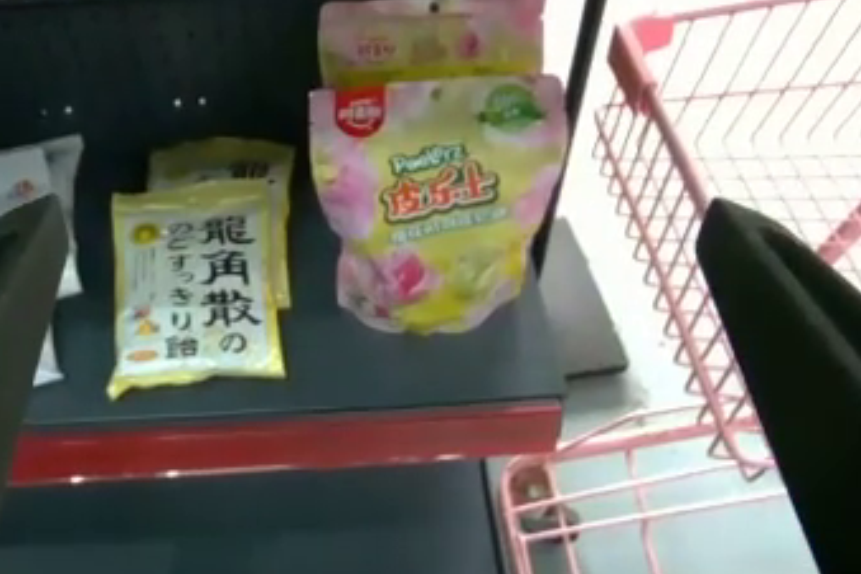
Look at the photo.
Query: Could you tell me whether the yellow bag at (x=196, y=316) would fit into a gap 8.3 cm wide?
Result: No
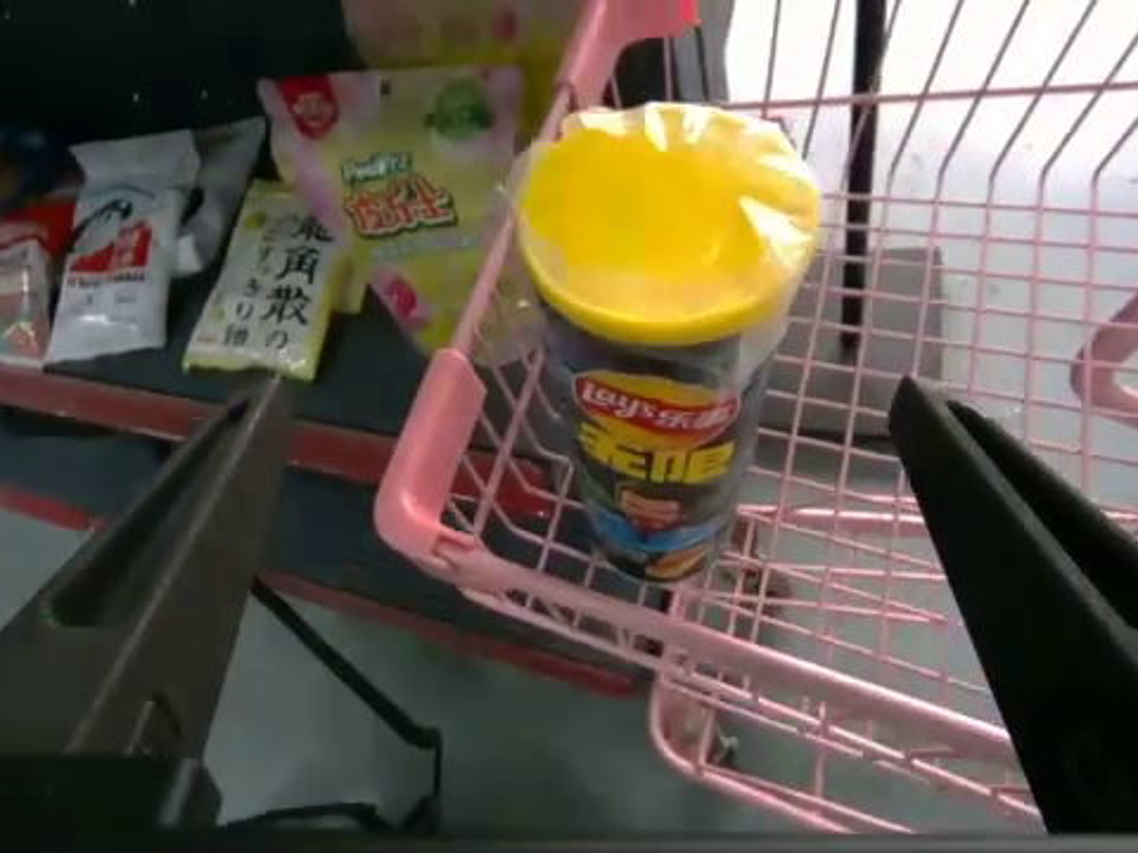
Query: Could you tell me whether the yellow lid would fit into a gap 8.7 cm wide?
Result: Yes
